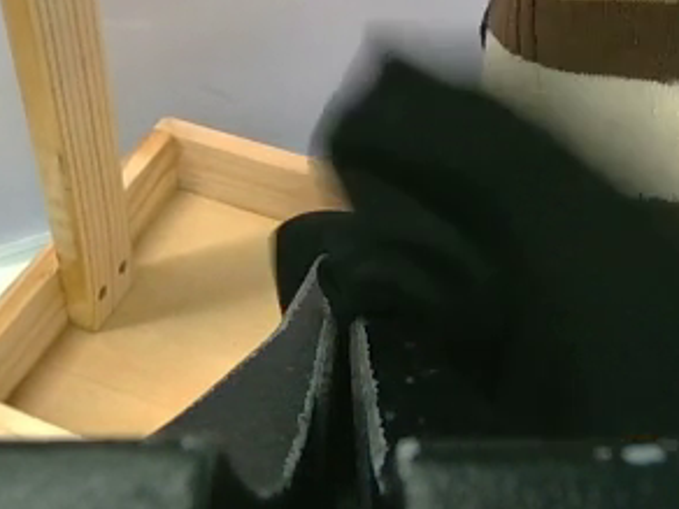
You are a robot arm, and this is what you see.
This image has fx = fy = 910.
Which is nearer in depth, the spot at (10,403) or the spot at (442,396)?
spot at (442,396)
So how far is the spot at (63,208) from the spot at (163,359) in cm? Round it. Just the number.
11
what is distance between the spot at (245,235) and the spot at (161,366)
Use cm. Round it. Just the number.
11
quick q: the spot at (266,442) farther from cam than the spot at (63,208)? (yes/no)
No
